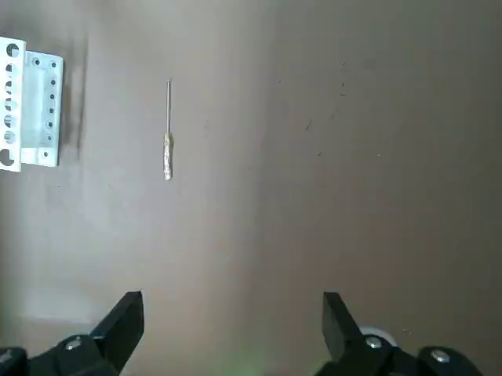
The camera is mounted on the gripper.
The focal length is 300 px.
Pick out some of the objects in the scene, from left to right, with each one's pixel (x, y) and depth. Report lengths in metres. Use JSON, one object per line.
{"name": "white perforated metal bracket", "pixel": [32, 81], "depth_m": 0.553}
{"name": "small screwdriver", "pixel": [168, 138], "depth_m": 0.597}

